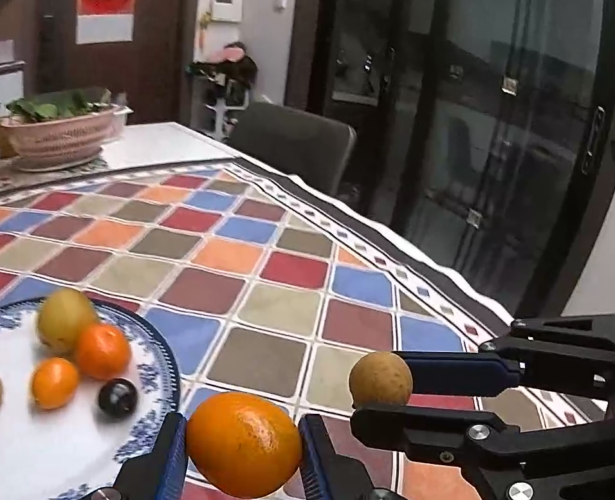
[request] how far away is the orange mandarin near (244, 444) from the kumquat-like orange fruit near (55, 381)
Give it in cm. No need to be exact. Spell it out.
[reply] eighteen centimetres
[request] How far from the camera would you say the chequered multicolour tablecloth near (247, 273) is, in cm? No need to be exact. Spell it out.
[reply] forty centimetres
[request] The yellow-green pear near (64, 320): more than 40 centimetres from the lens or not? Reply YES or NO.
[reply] NO
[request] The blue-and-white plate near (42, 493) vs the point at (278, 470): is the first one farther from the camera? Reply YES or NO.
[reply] YES
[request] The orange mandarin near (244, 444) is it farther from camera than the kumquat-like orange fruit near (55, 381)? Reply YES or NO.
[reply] NO
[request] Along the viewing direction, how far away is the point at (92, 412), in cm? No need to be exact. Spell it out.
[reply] twenty-one centimetres
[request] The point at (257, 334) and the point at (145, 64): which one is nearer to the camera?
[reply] the point at (257, 334)
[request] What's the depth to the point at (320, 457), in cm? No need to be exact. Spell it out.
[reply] nine centimetres
